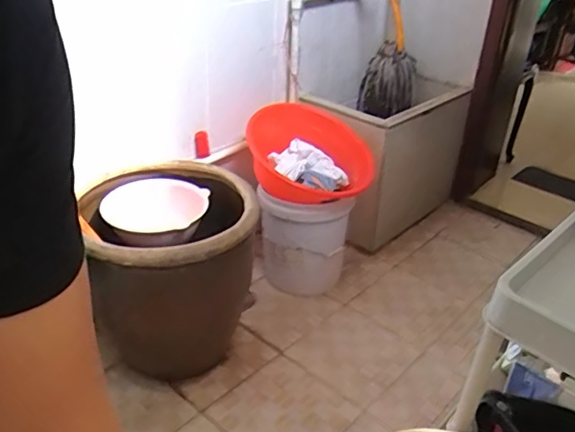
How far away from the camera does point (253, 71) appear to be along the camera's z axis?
1.792 metres

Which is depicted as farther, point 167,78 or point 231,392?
point 167,78

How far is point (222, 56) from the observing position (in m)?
1.738

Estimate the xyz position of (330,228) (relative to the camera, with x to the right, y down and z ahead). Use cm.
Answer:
(13.4, 3.8, 170.9)

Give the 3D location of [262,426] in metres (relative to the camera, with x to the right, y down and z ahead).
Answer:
(-0.064, 0.538, 1.403)

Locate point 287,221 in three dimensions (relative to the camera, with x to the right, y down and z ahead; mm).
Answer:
(1, 15, 1635)

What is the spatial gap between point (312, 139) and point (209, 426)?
0.972m

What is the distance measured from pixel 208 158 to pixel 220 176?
12.21 inches

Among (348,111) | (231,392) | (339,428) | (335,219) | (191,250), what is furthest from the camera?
(348,111)

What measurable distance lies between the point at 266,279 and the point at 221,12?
0.885 metres

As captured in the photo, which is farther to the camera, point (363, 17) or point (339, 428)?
point (363, 17)

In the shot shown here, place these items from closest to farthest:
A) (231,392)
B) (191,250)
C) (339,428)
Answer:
(191,250) < (339,428) < (231,392)

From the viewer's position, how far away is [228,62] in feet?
5.755

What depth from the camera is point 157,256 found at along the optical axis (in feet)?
3.858

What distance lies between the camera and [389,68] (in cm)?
209.0

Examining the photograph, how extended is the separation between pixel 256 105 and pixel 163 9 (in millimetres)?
403

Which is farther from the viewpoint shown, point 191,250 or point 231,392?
point 231,392

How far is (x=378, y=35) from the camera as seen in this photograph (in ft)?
6.866

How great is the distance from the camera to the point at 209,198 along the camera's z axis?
1.501 meters

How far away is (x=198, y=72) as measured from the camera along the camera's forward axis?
1.723 meters

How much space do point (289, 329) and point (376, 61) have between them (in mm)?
1085

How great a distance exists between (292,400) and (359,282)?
1.698 ft

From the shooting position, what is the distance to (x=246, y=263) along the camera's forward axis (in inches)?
57.88
